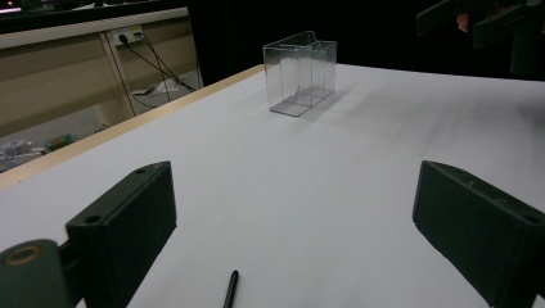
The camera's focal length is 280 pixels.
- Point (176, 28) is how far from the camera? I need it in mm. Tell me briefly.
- Along the camera's viewing axis, point (176, 28) is 1675 mm out.
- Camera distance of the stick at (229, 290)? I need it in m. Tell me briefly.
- The stick at (229, 290) appears at a camera distance of 0.200 m.
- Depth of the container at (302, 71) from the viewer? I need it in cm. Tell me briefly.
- The container at (302, 71) sits 40.6 cm from the camera.
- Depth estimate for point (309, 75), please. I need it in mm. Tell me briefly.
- The camera is separated from point (309, 75) by 421 mm.
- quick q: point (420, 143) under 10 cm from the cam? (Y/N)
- N
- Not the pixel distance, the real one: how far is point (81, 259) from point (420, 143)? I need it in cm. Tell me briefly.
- In the real scene, point (81, 259) and point (420, 143) are separated by 37.1 cm, point to point.
